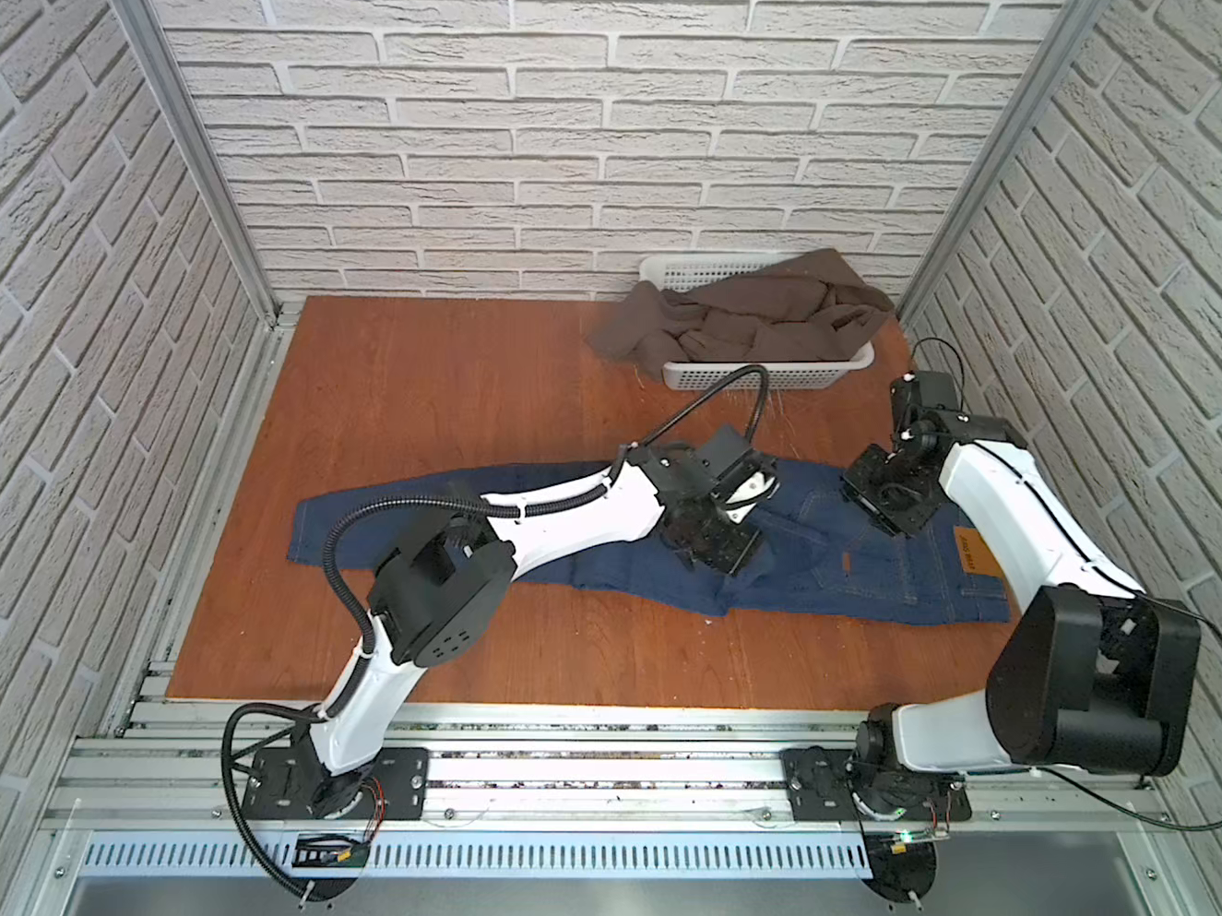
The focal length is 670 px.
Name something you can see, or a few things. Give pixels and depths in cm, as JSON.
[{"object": "brown trousers", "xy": [811, 305], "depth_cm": 115.0}]
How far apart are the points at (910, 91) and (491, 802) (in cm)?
109.1
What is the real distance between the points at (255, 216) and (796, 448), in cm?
97.0
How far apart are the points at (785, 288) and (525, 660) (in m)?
0.755
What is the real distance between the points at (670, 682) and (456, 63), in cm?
87.2
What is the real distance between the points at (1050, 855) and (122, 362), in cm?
122.2
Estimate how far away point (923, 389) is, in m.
0.711
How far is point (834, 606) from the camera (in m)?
0.887
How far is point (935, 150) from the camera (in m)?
1.042
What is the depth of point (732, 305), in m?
1.180
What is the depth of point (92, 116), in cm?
79.6
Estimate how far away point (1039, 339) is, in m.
0.946
